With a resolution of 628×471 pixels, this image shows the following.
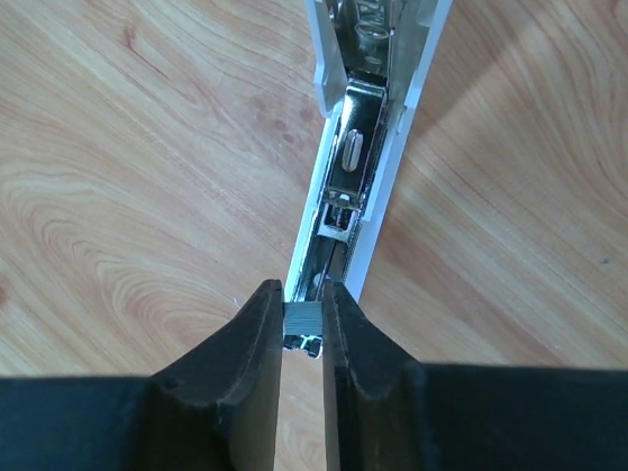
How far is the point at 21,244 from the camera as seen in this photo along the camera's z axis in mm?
222

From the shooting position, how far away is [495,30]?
167mm

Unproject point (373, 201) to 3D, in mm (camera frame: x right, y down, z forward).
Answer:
(19, -11, 159)

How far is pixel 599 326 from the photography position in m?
0.184

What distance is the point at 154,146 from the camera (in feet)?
0.653

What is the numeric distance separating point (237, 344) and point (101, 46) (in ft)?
0.516

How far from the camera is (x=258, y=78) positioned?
18.5cm

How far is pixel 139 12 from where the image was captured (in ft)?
0.614

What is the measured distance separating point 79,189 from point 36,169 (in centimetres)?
2.2

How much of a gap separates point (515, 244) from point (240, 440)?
0.149 metres

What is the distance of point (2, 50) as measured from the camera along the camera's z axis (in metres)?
0.201

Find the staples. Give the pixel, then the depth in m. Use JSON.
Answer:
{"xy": [302, 322], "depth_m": 0.155}

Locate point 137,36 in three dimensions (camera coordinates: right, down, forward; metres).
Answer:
(-0.070, -0.079, 0.190)

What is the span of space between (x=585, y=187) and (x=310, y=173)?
100 mm

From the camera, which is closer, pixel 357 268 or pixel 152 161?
pixel 357 268

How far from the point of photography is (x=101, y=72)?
19.6cm

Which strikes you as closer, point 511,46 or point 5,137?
point 511,46

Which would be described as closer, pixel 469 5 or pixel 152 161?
pixel 469 5
